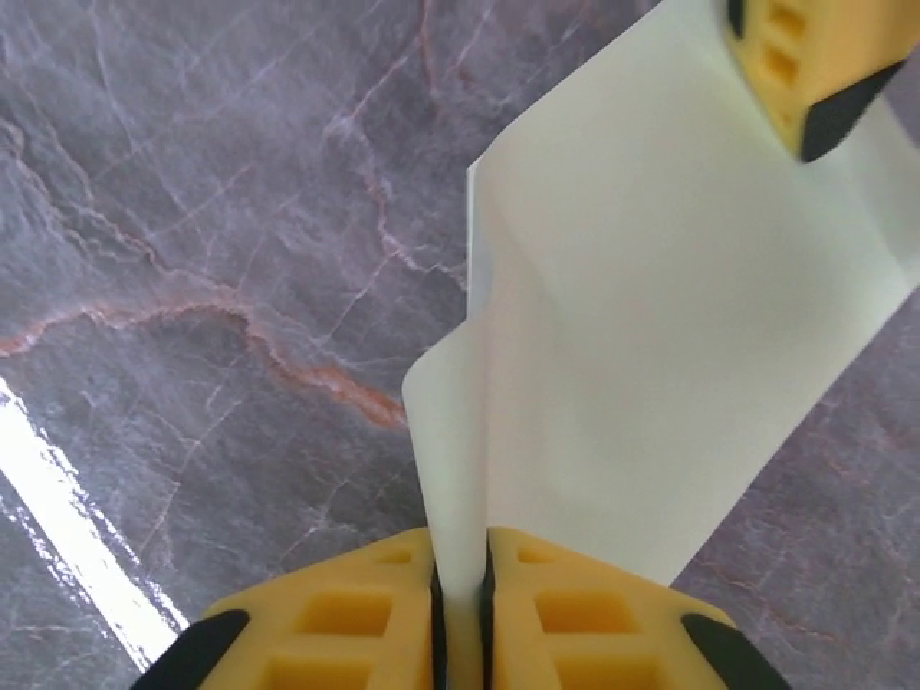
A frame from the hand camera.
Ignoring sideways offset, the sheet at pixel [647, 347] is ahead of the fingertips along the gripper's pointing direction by 1.8 inches.
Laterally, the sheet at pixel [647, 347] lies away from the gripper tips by 1.6 inches to the right.
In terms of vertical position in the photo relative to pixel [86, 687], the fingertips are further up.
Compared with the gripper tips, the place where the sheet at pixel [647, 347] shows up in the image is higher.
